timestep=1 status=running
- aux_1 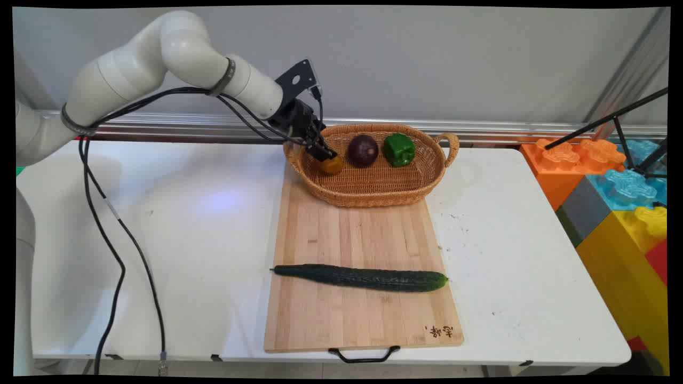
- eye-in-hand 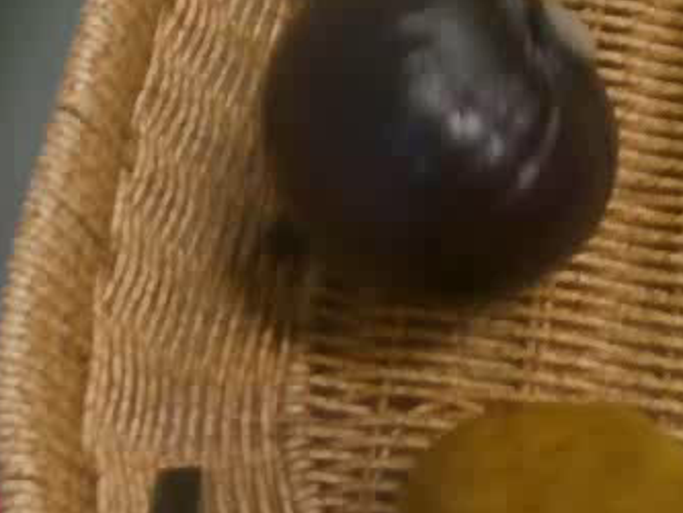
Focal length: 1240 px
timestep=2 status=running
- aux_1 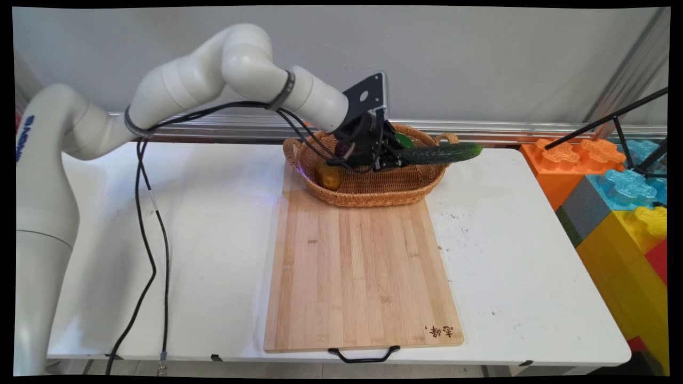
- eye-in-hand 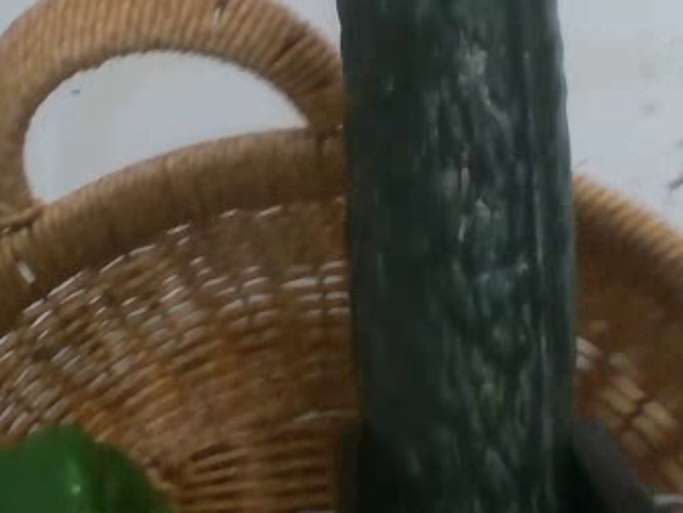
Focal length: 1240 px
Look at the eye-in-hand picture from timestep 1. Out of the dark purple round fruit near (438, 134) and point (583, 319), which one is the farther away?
point (583, 319)
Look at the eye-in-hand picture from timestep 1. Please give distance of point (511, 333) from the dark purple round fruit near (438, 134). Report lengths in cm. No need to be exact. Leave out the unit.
6
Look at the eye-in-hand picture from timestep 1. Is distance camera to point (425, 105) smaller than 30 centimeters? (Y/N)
Y.
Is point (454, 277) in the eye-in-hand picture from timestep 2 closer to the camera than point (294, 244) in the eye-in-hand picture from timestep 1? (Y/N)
Y.
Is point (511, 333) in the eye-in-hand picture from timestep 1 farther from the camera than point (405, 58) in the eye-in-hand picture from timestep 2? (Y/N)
Y.
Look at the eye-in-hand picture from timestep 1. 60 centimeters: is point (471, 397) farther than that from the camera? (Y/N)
N.
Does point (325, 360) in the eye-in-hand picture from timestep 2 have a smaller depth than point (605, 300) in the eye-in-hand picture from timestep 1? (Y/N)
N.
